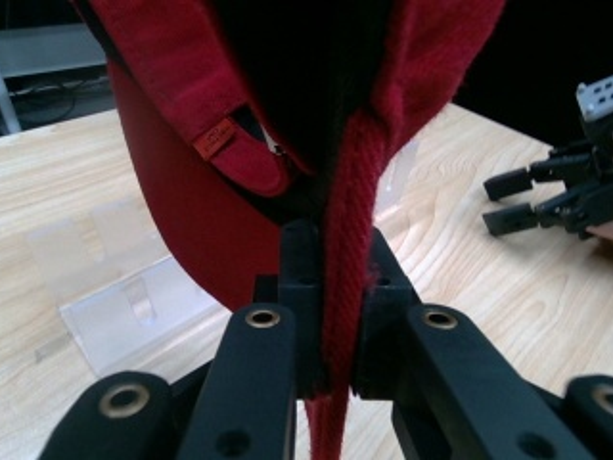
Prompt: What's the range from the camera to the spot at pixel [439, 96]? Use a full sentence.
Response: The camera sees the spot at pixel [439, 96] at a depth of 0.073 m.

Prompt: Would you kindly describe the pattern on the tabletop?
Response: The tabletop has a light wood-grain pattern.

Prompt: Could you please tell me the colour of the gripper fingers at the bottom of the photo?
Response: Black.

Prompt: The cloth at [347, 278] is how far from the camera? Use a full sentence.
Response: Along the camera's viewing axis, the cloth at [347, 278] is 0.076 m out.

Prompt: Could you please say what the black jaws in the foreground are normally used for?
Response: They are normally used for gripping and holding objects.

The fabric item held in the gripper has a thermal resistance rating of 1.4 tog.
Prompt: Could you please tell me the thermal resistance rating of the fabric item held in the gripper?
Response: 1.4 tog.

